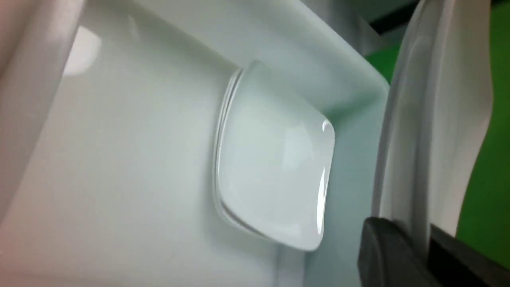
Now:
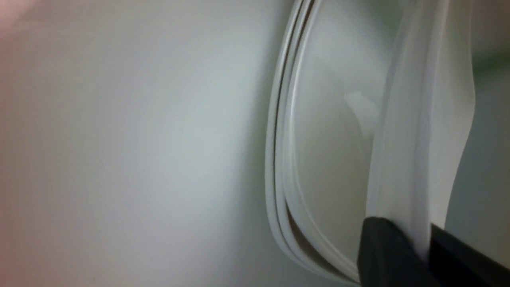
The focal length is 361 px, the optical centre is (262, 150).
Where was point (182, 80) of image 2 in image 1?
[171, 147]
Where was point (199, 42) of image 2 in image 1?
[177, 129]
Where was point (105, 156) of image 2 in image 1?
[141, 183]
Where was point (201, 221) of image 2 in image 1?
[182, 209]
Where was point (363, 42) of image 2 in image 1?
[269, 112]
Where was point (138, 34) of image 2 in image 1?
[151, 131]
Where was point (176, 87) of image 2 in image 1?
[168, 150]
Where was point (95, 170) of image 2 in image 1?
[137, 188]
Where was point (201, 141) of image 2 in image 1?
[181, 173]
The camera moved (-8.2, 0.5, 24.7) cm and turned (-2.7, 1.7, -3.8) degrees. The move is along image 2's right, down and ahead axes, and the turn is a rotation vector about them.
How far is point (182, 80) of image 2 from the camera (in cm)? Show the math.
In image 1: (171, 147)
Lens distortion: small
With the camera's turn undone = (171, 147) rotated by (2.7, -1.7, 3.8) degrees = (160, 123)
Disparity in y = 123 - 80 = 43 px
Pixels from centre = 123 - 150 = -27 px
Depth = (focal length × move down - pixels from centre × move ahead) / disparity = (361 × 0.5 - (-27) × 24.7) / 43 = (180.5 - (-666.9)) / 43 = 847.4 / 43 = 19.7 cm
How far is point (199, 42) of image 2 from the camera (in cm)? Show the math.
In image 1: (177, 129)
Lens distortion: small
With the camera's turn undone = (177, 129) rotated by (2.7, -1.7, 3.8) degrees = (167, 106)
Disparity in y = 106 - 42 = 64 px
Pixels from centre = 106 - 150 = -44 px
Depth = (focal length × move down - pixels from centre × move ahead) / disparity = (361 × 0.5 - (-44) × 24.7) / 64 = (180.5 - (-1086.8)) / 64 = 1267.3 / 64 = 19.8 cm
